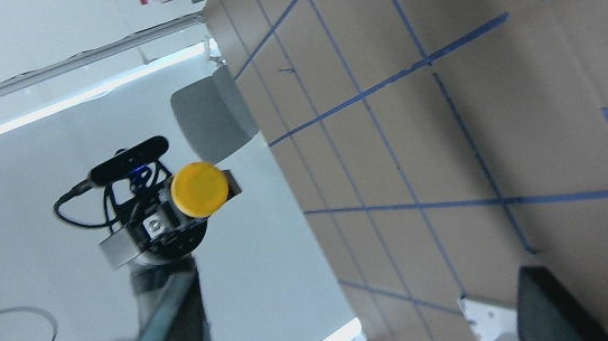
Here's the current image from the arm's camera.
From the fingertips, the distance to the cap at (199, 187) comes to 27 centimeters.
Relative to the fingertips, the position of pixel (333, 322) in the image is lower.
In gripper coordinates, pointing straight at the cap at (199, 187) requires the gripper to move down.
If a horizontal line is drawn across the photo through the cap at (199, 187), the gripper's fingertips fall below it.
